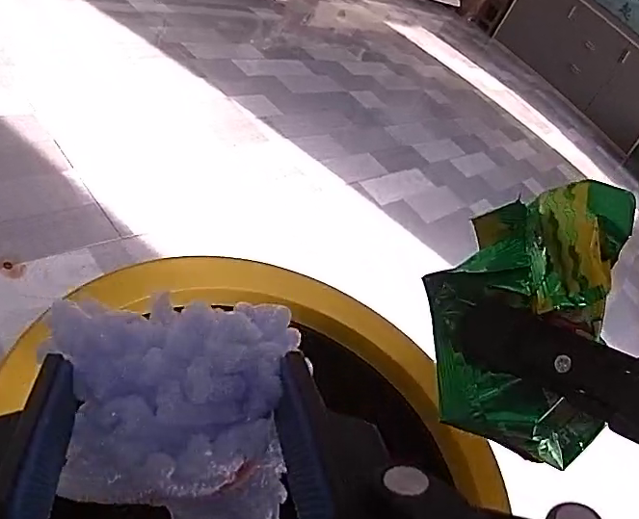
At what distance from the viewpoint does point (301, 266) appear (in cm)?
126.6

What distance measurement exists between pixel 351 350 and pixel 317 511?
0.877 ft

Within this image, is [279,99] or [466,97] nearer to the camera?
[279,99]

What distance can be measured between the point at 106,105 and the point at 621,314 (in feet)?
6.23

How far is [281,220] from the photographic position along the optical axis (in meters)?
1.35

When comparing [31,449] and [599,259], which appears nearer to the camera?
[31,449]

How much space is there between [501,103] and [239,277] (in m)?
3.13

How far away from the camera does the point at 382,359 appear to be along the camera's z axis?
34.9 centimetres

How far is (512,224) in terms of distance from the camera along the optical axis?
184 millimetres

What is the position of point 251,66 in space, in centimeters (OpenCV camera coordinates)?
(-21.0, -62.9, 186.2)

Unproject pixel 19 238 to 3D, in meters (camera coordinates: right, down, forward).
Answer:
(-0.513, -0.033, 0.929)

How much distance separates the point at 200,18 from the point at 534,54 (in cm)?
336.9

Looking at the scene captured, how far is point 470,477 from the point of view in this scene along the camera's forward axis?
0.31 meters

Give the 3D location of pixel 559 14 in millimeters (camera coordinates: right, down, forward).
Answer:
(2020, -1860, 4198)

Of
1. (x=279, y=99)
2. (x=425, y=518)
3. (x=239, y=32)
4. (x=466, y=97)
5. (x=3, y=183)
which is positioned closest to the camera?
(x=425, y=518)

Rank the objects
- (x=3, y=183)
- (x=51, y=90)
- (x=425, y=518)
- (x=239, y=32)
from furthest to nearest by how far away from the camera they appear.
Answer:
(x=239, y=32) → (x=51, y=90) → (x=3, y=183) → (x=425, y=518)

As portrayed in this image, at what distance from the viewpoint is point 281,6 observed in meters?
2.50

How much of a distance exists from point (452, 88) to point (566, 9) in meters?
2.20

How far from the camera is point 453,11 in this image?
4.64 meters

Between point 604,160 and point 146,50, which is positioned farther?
point 604,160

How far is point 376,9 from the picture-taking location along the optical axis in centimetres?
333.0

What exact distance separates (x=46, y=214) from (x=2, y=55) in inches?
22.90

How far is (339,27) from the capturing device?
8.769 ft
